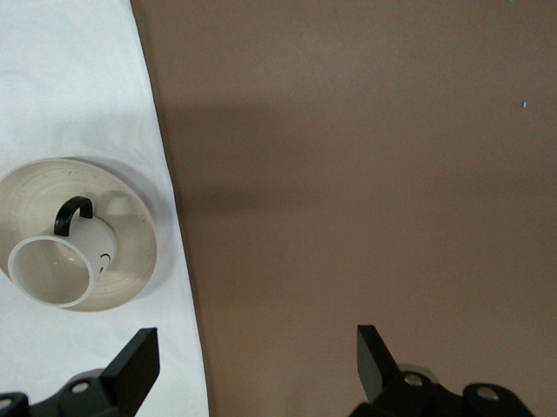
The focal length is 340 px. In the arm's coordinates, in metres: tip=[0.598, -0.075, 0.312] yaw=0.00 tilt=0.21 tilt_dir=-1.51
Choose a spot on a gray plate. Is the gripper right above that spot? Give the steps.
Gray plate: pixel (130, 252)
Spot straight below the gripper: (267, 179)
Offset right in the picture ≈ -0.198 m
Offset up in the picture ≈ -0.101 m
Picture right, in the arm's axes = (cos(yaw), sin(yaw)) = (cos(0.00), sin(0.00)) = (1.000, 0.000)
Picture up, in the arm's axes = (-sin(yaw), cos(yaw)) = (0.000, 1.000)
Move = offset right × picture right + offset up × picture up = -0.198 × (1.000, 0.000) + (-0.101) × (0.000, 1.000) = (-0.198, -0.101) m
Goal = tip + move = (0.598, -0.075) + (-0.198, -0.101) = (0.400, -0.176) m
Length of the move = √((-0.198)² + (-0.101)²) = 0.222 m
Lined up (within 0.02 m)? 0.222 ≥ 0.02, so no
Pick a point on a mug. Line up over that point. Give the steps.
Mug: pixel (56, 264)
Spot straight below the gripper: (267, 179)
Offset right in the picture ≈ -0.294 m
Offset up in the picture ≈ -0.107 m
Picture right, in the arm's axes = (cos(yaw), sin(yaw)) = (cos(0.00), sin(0.00)) = (1.000, 0.000)
Picture up, in the arm's axes = (-sin(yaw), cos(yaw)) = (0.000, 1.000)
Move = offset right × picture right + offset up × picture up = -0.294 × (1.000, 0.000) + (-0.107) × (0.000, 1.000) = (-0.294, -0.107) m
Goal = tip + move = (0.598, -0.075) + (-0.294, -0.107) = (0.304, -0.182) m
Length of the move = √((-0.294)² + (-0.107)²) = 0.313 m
Lined up before moving (within 0.02 m)? 0.313 ≥ 0.02, so no
